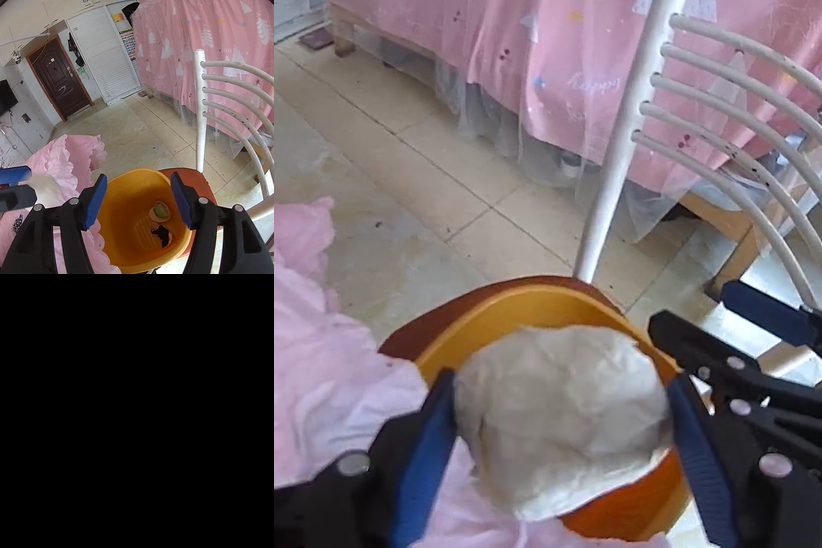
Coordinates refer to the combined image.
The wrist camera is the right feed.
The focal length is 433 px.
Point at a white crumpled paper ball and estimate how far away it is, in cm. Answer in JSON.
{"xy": [561, 408], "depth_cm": 9.1}
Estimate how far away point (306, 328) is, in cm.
19.6
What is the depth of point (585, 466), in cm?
8.9
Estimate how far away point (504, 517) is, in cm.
17.1
